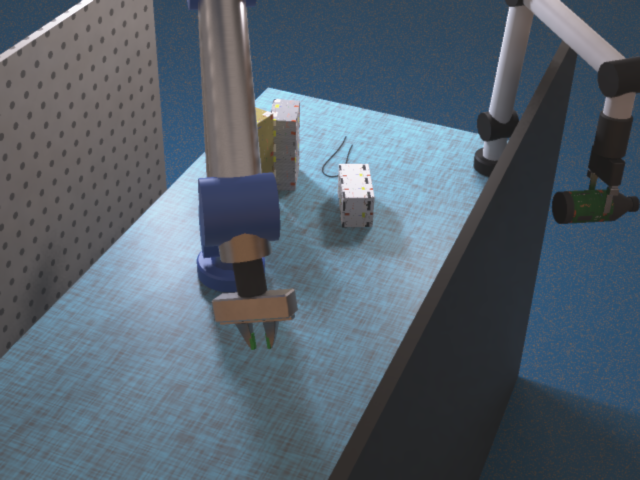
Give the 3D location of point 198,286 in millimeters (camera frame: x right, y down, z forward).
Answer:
(-230, 88, 1983)

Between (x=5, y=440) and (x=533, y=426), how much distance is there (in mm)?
1485

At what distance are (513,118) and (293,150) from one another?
19.05 inches

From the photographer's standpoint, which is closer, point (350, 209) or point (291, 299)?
point (291, 299)

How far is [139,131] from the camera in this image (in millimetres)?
2746

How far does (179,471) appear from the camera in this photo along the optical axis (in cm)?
161.3

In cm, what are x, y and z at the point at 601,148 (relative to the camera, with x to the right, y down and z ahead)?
(51.1, -16.6, 190.1)

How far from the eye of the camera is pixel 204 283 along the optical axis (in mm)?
1978

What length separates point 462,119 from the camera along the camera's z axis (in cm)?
398.9

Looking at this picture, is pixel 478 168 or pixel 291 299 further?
pixel 478 168

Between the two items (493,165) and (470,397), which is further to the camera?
(493,165)

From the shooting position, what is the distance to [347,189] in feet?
6.995

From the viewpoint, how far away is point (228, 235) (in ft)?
4.852

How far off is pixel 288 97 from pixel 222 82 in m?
1.041

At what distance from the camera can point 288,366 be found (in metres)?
1.810

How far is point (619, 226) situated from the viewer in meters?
3.435

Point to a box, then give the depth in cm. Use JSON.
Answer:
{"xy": [286, 142], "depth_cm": 218.5}

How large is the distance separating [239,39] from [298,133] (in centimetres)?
64.4
